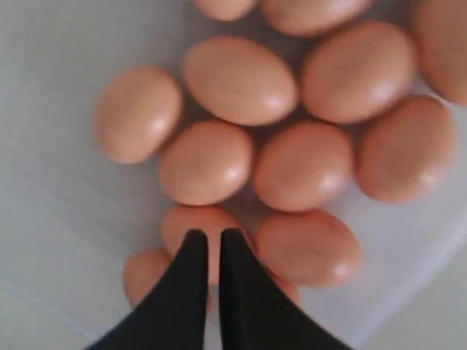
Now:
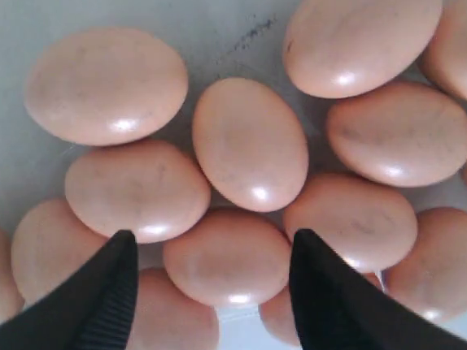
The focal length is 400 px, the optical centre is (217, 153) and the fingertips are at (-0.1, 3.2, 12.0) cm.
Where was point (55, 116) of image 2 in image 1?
[124, 151]
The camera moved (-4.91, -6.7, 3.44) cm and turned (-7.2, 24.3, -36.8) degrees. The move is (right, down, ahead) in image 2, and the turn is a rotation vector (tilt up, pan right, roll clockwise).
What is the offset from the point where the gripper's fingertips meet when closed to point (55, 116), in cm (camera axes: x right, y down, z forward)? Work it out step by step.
Match in image 1: (124, 151)
Lens distortion: small
Corrected for the turn = (124, 151) rotated by (7.2, -24.3, 36.8) degrees = (-34, -33)
Parallax in y = -33 - 116 = -149 px
Pixels from centre = -33 - 153 = -186 px
Depth = (focal length * move down - pixels from centre * move ahead) / parallax = (400 * (-6.7) - (-186) * 3.44) / (-149) = (-2680 - (-639.84)) / (-149) = -2040.16 / (-149) = 13.7 cm
Right of the camera = (x - centre x) * depth / focal length = (55 - 217) * 13.7 / 400 = -5.5 cm
Down from the camera = (y - centre y) * depth / focal length = (116 - 153) * 13.7 / 400 = -1.3 cm
From the fingertips = (right, down, depth) - fingertips = (-5.5, -1.3, 13.7) - (-0.1, 3.2, 12.0) = (-5.4, -4.5, 1.7) cm
Between the fingers? no
